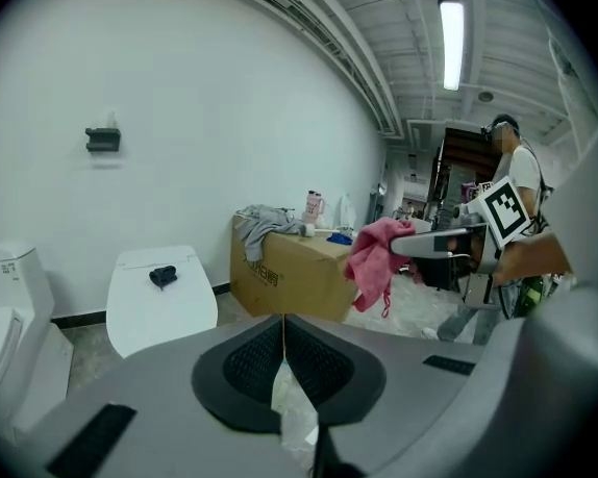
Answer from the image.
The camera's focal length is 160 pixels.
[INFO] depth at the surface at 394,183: 401 cm
